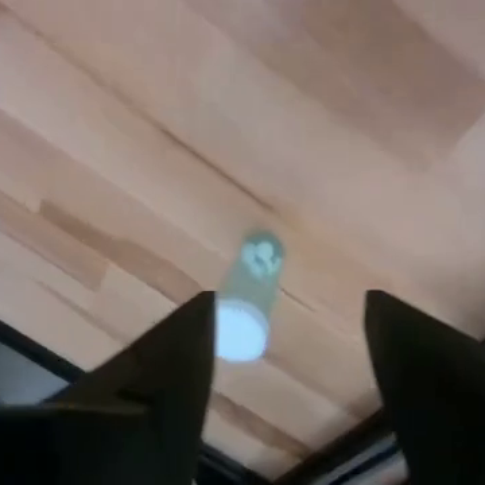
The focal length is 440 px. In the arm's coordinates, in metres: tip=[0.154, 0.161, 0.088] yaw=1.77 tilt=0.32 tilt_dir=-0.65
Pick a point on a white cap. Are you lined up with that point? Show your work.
White cap: at (240, 324)
Going straight down, the gripper lands at: (340, 162)
Offset right in the picture ~ -0.028 m
Offset up in the picture ~ -0.044 m
Picture right, in the arm's axes = (cos(yaw), sin(yaw)) = (cos(1.77), sin(1.77)) = (-0.198, 0.980)
Picture up, in the arm's axes = (-sin(yaw), cos(yaw)) = (-0.980, -0.198)
Move = offset right * picture right + offset up * picture up = -0.028 * (-0.198, 0.980) + (-0.044) * (-0.980, -0.198) = (0.049, -0.019) m
Goal = tip + move = (0.154, 0.161) + (0.049, -0.019) = (0.203, 0.142) m
Length of the move = sqrt(0.049**2 + (-0.019)**2) = 0.053 m
Lined up (within 0.02 m)? 0.053 >= 0.02, so no
